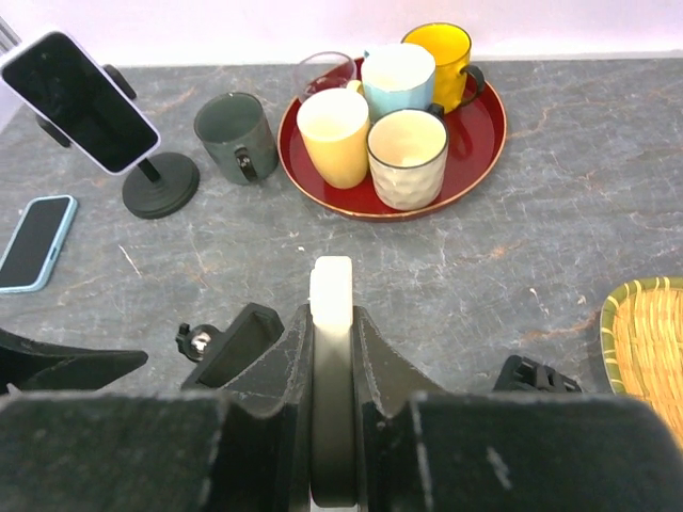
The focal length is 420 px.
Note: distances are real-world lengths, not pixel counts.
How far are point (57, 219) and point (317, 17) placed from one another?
1.620 ft

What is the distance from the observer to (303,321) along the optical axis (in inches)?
4.86

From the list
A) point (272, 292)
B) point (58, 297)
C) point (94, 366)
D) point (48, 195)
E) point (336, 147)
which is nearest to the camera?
point (94, 366)

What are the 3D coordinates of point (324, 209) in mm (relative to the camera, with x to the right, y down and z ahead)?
(-19, -61, 536)

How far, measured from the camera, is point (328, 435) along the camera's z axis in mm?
104

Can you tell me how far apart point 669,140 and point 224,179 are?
57.4 cm

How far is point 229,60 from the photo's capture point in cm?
72.6

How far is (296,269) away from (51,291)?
0.33 meters

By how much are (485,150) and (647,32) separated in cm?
31.1

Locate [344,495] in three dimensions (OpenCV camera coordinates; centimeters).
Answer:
(0.1, 5.8, 10.0)

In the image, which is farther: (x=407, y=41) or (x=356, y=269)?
(x=407, y=41)

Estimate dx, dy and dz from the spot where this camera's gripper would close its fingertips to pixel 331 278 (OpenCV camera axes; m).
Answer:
(-0.001, -0.014, -0.021)

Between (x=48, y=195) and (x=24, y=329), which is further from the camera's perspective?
(x=48, y=195)

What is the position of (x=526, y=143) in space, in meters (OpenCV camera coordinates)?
(0.243, -0.147, 0.538)

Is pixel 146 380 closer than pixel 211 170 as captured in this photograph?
Yes

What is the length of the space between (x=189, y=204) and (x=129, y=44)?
41.0 cm

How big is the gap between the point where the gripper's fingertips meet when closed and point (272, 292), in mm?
349

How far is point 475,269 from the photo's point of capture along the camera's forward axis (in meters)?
0.46

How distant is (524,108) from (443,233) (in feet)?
0.76

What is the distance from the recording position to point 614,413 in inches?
1.30

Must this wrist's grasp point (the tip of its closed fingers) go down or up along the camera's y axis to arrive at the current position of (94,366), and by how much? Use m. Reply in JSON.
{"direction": "down", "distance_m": 0.062}

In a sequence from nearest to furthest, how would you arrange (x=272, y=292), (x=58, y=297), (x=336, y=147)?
(x=336, y=147)
(x=272, y=292)
(x=58, y=297)

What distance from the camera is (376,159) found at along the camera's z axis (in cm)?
44.5

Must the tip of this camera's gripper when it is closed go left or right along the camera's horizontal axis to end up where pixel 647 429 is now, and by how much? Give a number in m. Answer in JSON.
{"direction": "right", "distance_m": 0.026}

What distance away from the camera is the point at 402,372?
0.09 m

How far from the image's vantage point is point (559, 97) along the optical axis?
22.32 inches

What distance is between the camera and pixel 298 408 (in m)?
0.07
